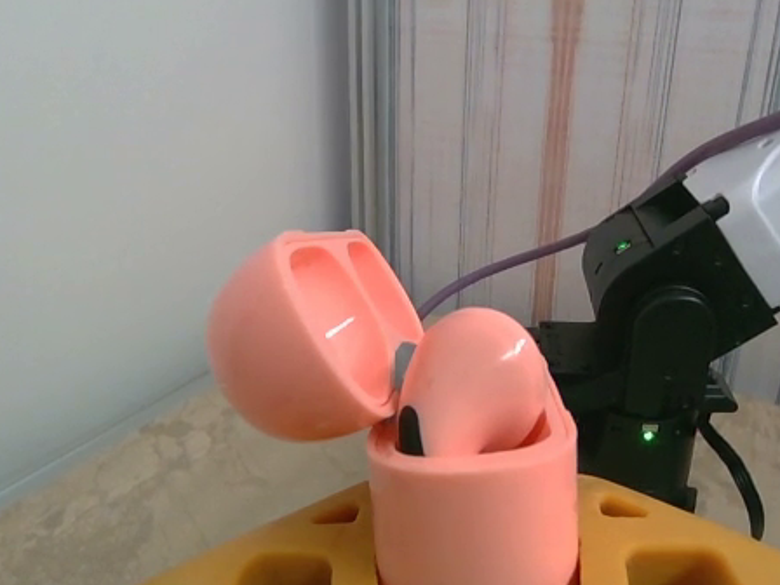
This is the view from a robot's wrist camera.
If I exchange the positions of the lid and the earbud @ x=476, y=375, which way does the earbud @ x=476, y=375 travel in this photo, right or left? left
To line the earbud @ x=476, y=375 up horizontally with the lid in the image, which way should it not slide, right or left? right
